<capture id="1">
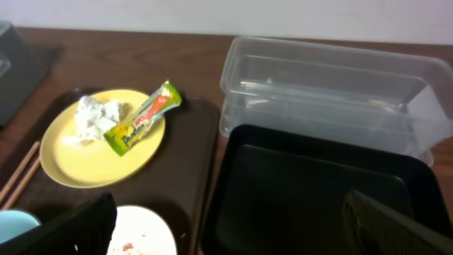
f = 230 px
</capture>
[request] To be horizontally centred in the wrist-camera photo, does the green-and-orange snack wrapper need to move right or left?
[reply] right
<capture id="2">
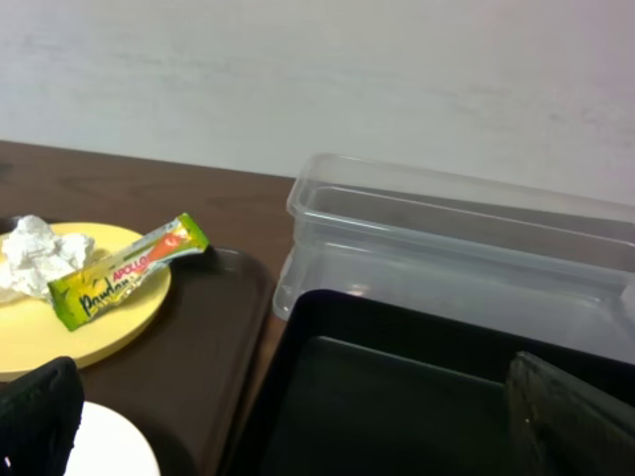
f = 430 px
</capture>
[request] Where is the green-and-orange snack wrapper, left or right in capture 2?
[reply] left
